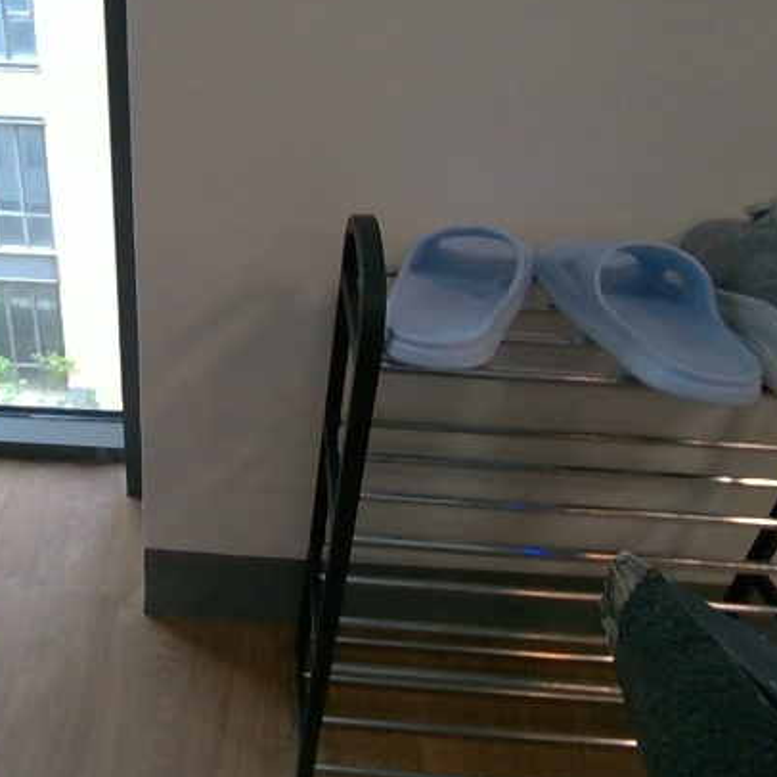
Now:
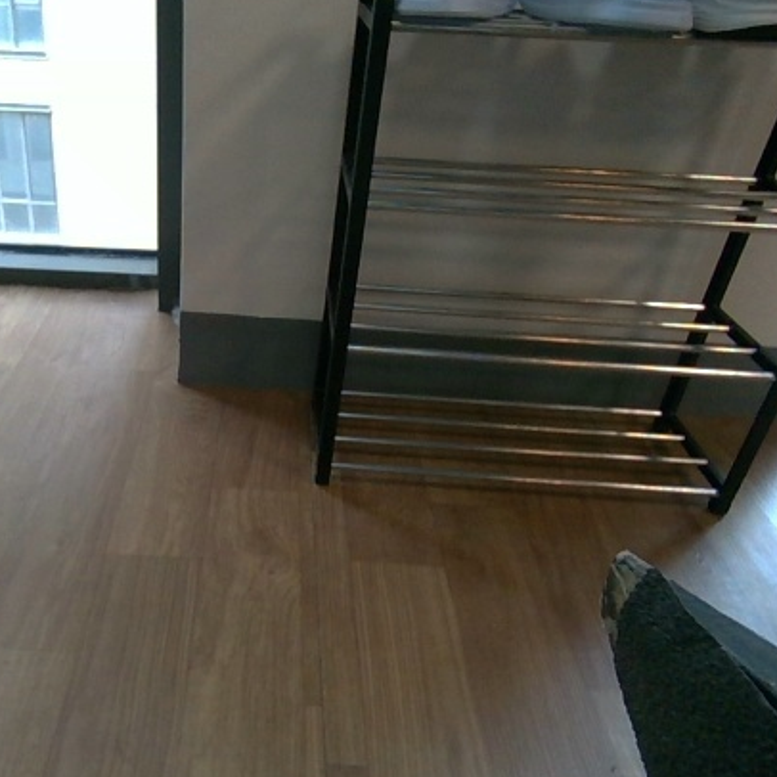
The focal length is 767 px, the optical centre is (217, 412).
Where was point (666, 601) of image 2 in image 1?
on the gripper
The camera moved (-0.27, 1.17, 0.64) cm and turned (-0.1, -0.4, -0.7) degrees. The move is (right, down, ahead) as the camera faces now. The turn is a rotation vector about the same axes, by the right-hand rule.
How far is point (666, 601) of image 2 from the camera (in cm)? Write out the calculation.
Same point in image 1: it moves with the camera, so can't triangulate
Estimated depth ≈ 8.6 cm
